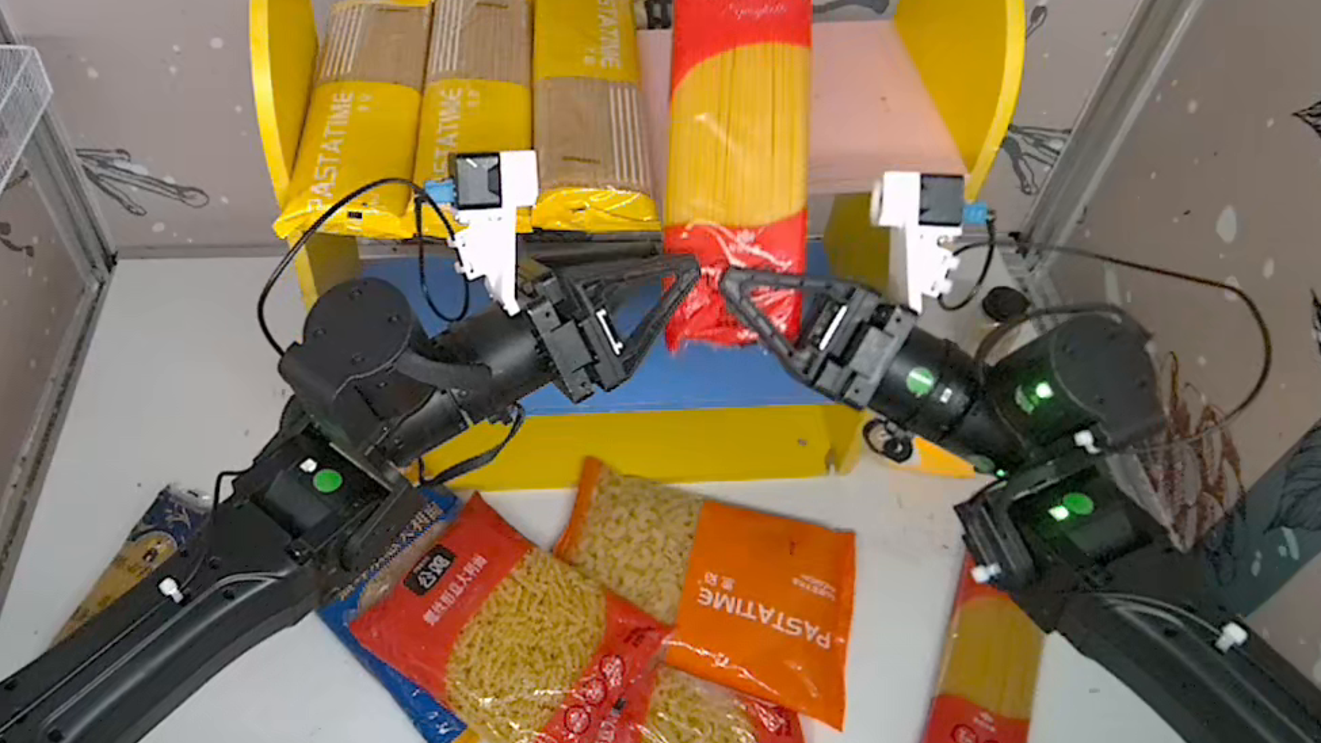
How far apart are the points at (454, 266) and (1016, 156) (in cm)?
91.2
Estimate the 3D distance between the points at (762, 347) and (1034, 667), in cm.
50.7
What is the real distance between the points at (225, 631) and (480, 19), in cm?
53.1
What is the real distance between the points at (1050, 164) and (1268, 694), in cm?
86.6
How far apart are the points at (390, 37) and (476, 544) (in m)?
0.453
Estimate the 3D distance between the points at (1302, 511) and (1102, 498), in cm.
46.9
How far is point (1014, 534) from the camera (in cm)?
54.6
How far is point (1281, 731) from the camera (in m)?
0.451
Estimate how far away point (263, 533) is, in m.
0.509
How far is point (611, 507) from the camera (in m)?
0.957
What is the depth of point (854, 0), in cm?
103.1
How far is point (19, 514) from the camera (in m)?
1.058
